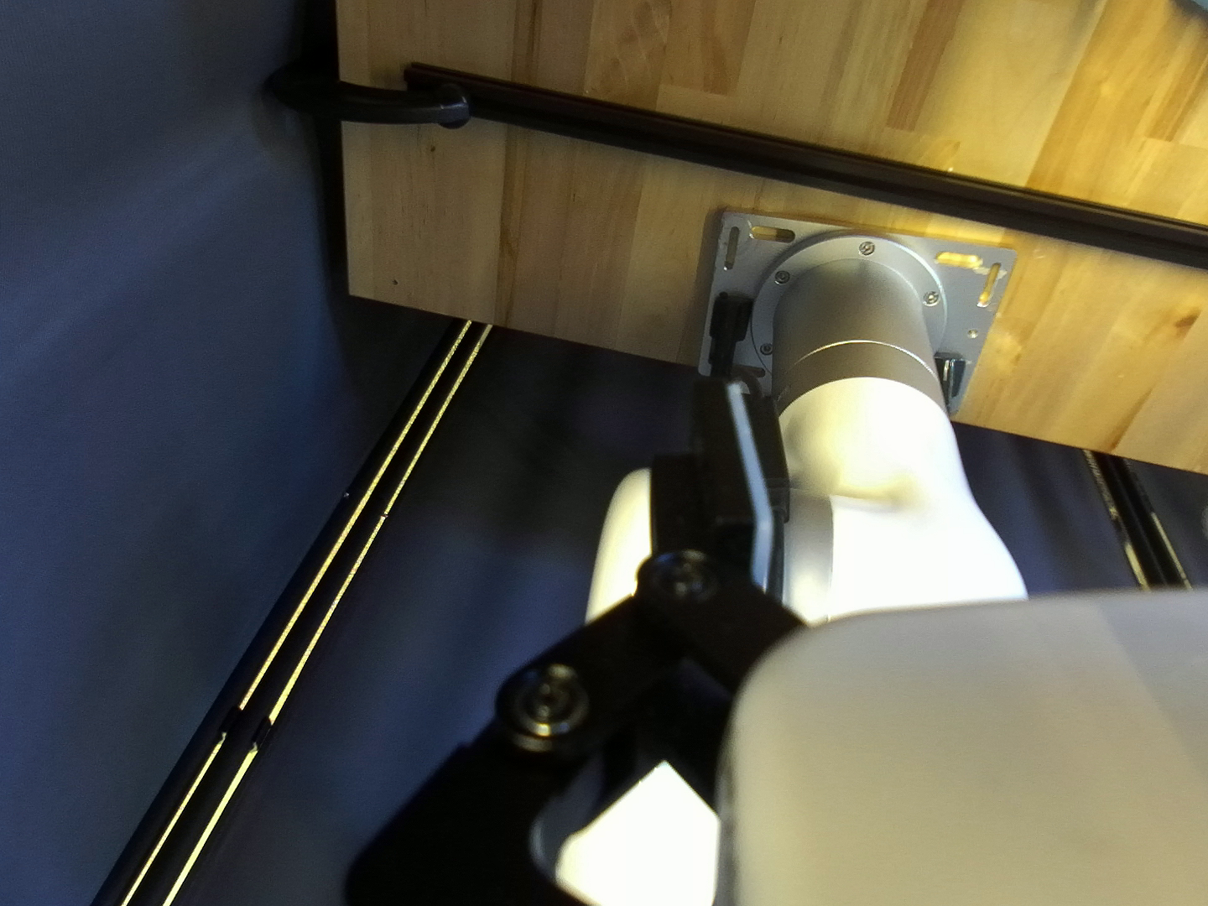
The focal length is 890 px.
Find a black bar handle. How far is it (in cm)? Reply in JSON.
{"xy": [315, 92], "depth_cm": 51.8}
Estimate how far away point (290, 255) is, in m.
0.59
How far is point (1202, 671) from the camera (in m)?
0.07
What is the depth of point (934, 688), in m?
0.07
